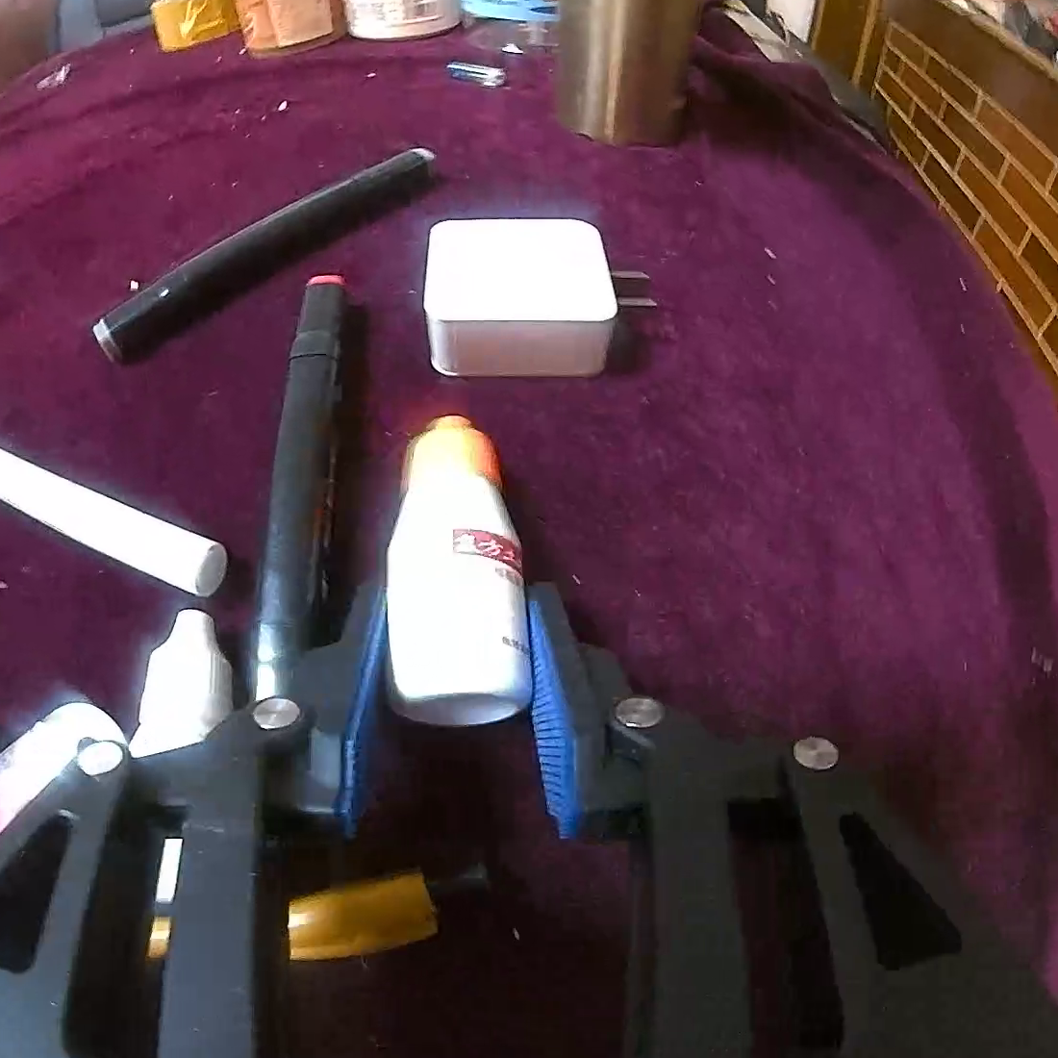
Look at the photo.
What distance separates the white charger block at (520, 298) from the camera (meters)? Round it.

The camera is 0.15 m from the white charger block at (520, 298).

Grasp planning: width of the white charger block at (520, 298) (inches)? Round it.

2 in wide.

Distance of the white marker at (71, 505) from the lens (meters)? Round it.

0.14 m or so.

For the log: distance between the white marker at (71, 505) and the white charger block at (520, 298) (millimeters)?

I get 133 mm.

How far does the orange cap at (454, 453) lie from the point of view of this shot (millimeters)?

Approximately 133 mm.

